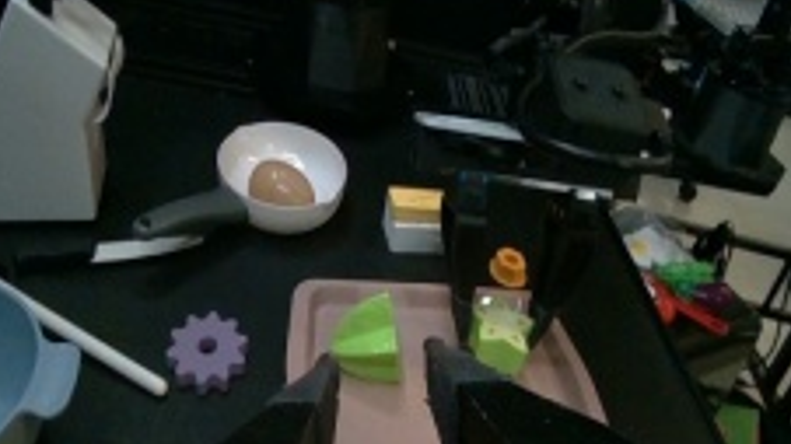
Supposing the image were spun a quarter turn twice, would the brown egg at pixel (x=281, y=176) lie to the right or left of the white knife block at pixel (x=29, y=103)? left
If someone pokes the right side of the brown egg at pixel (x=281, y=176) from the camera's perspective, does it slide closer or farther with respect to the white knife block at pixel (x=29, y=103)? closer
